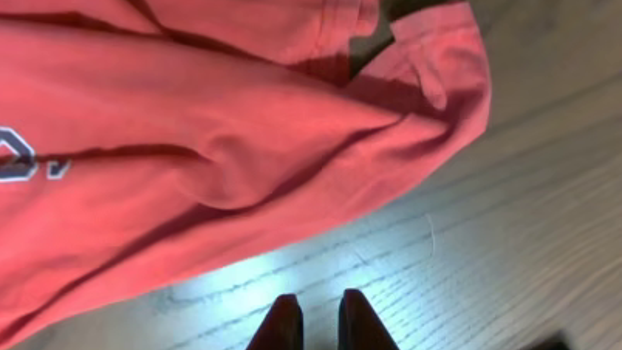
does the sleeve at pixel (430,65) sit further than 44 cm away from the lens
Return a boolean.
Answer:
False
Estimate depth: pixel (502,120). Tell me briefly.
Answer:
Somewhere near 31.3 cm.
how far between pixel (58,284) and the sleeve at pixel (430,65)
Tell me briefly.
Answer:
Roughly 27.0 cm in a straight line.
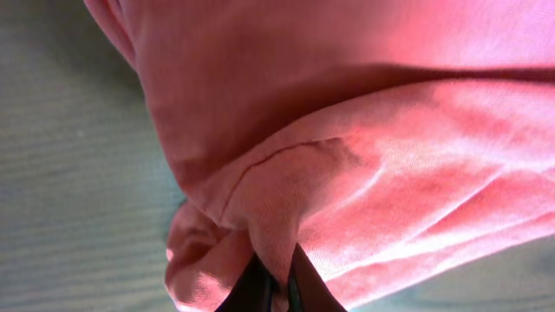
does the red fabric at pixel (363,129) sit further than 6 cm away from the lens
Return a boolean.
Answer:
True
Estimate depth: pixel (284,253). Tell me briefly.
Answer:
Somewhere near 8.0 cm.
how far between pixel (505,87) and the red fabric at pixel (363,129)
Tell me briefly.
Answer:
Roughly 6.5 cm in a straight line.
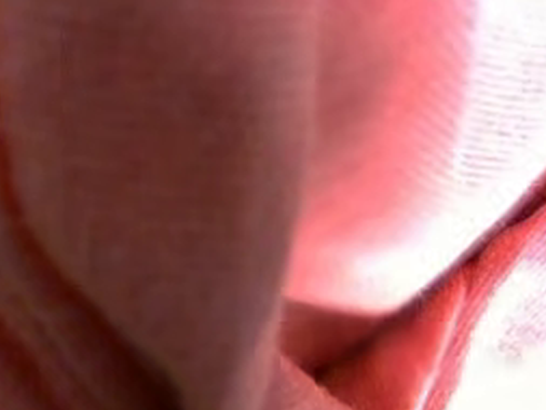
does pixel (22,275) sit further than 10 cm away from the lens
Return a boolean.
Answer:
False
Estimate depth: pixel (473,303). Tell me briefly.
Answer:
Somewhere near 10.4 cm.
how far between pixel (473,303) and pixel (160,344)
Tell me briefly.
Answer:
Roughly 5.0 cm in a straight line.
